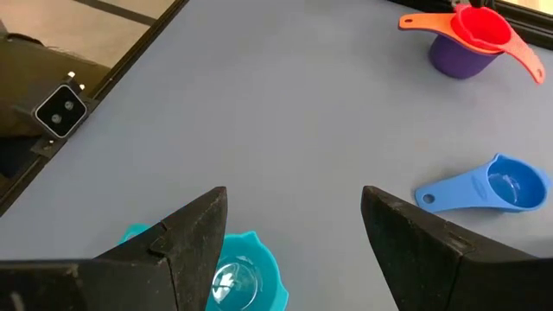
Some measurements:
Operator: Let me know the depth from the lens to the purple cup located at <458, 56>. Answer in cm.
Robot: 38.4cm.
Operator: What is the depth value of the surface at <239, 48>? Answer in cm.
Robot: 39.5cm.
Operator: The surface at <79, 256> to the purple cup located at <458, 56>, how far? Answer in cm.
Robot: 50.2cm.
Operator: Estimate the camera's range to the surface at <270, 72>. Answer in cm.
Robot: 37.9cm.
